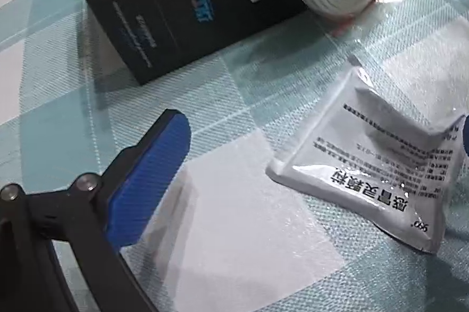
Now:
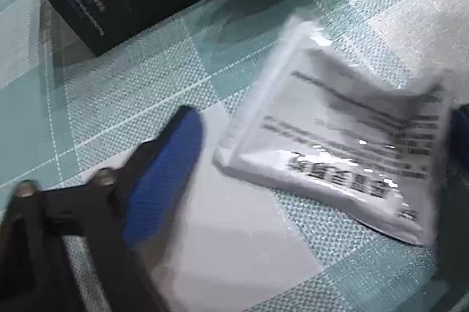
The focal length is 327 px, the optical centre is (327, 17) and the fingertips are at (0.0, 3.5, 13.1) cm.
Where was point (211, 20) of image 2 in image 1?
[247, 60]
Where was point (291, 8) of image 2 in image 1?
[316, 52]
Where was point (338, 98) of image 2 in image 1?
[376, 129]
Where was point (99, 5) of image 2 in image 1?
[151, 42]
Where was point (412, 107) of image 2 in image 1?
[433, 142]
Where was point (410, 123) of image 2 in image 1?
[430, 155]
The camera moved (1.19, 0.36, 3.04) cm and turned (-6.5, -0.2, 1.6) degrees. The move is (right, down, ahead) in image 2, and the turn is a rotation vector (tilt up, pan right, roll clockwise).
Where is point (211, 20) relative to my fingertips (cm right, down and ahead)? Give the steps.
Match in image 1: (247, 60)
Lens distortion: too large to triangulate
Depth ≈ 14.8 cm
Right of the camera ≈ -5.5 cm
Down from the camera ≈ 0.2 cm
From the fingertips = (right, down, depth) - fingertips = (-5.5, 0.2, 14.8) - (0.0, 3.5, 13.1) = (-5.5, -3.3, 1.7) cm
Would the fingertips close on that exact spot? no
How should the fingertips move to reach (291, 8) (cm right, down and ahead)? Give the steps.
Match in image 1: (316, 52)
Lens distortion: small
Without the rotation = (316, 52) rotated by (6.5, 0.2, -1.6) degrees = (318, 15)
Parallax in x = 318 - 291 = 27 px
Pixels from centre = 318 - 327 = -9 px
Depth = (focal length × move right - pixels from centre × move ahead) / parallax = (327 × 1.19 - (-9) × 3.04) / 27 = (389.13 - (-27.36)) / 27 = 416.49 / 27 = 15.4 cm
Right of the camera = (x - centre x) × depth / focal length = (291 - 327) × 15.4 / 327 = -1.7 cm
Down from the camera = (y - centre y) × depth / focal length = (8 - 17) × 15.4 / 327 = -0.4 cm
From the fingertips = (right, down, depth) - fingertips = (-1.7, -0.4, 15.4) - (0.0, 3.5, 13.1) = (-1.7, -3.9, 2.3) cm
Would the fingertips close on that exact spot? no
